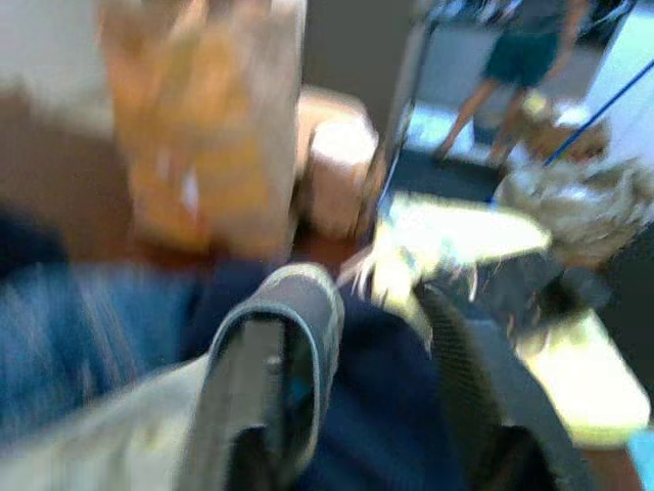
Find which of pixel (183, 320) and pixel (248, 342) lies farther from the camera. Answer in JSON.
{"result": "pixel (183, 320)"}
Which is at less depth: pixel (250, 96) or pixel (516, 402)? Answer in JSON.
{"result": "pixel (516, 402)"}
If I drew a straight line from pixel (250, 96) to pixel (183, 320), how long would it be, in cm? Answer in JSON.
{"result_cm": 24.3}
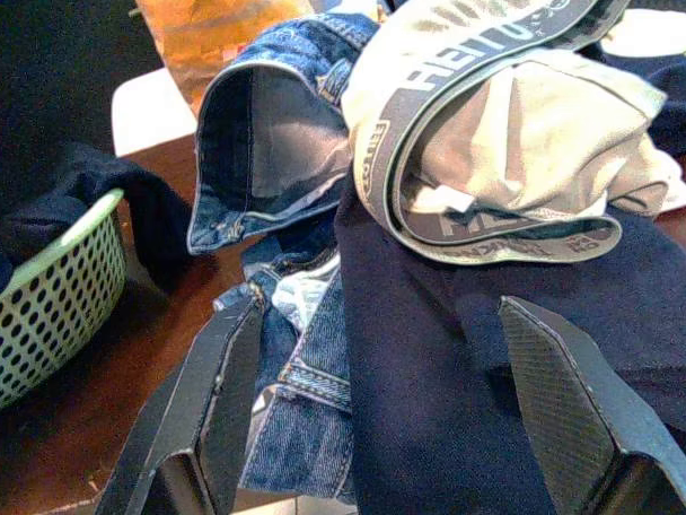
Find which of the green basket at (41, 310) and pixel (562, 160) lies farther from the camera. Answer in JSON.
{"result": "green basket at (41, 310)"}
Which is at less depth: pixel (232, 155) or pixel (398, 371)? Answer in JSON.
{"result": "pixel (398, 371)"}
If I drew a straight line from pixel (485, 282) to pixel (105, 360), how long would it be, in cm? Answer in JSON.
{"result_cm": 26.9}
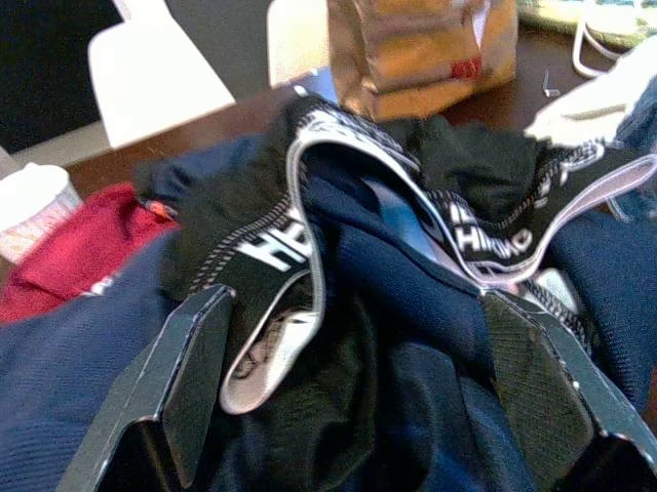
Find which of the red cloth at (73, 256) and pixel (608, 424) lies farther from the camera. Answer in JSON.
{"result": "red cloth at (73, 256)"}
Which is at less depth: pixel (311, 453) or pixel (514, 239)? Answer in JSON.
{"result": "pixel (311, 453)"}
If I drew a straight line from pixel (411, 192) to the red cloth at (73, 256), how long would it be, in cm? Answer in JSON.
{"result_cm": 24.4}
